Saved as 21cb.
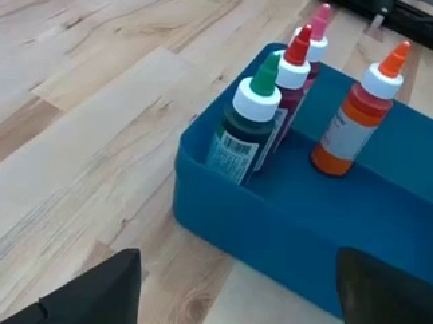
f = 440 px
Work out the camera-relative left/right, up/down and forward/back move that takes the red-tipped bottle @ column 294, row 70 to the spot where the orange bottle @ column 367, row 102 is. Right: 2.5 inches; down: 0.5 inches; forward: 1.4 inches
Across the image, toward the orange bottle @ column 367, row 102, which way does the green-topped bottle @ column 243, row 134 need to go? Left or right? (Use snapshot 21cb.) Right
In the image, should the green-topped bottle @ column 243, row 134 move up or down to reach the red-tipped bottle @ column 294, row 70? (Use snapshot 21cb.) Up
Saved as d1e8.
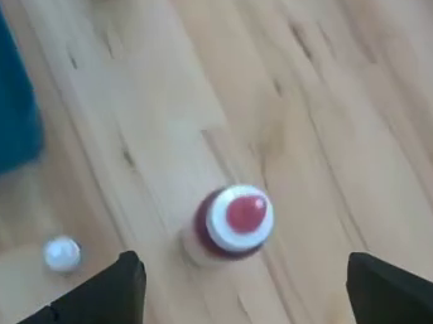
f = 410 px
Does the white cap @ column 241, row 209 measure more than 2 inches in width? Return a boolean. False
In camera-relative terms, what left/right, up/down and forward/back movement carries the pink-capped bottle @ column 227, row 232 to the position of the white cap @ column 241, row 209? Right: 0.2 inches; up: 0.4 inches; back: 0.0 inches
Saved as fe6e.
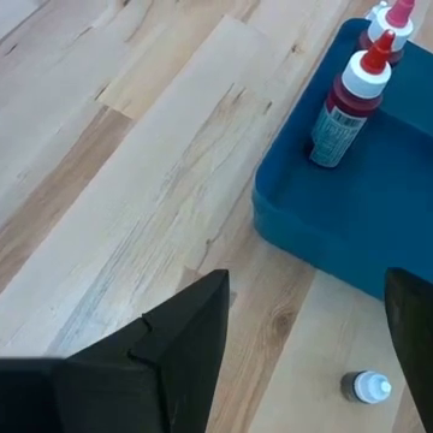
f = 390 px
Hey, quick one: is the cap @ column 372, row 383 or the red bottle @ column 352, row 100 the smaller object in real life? The cap
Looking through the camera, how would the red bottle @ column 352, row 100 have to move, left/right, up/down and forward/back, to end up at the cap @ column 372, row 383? Right: 0.2 inches; down: 6.8 inches; back: 1.1 inches
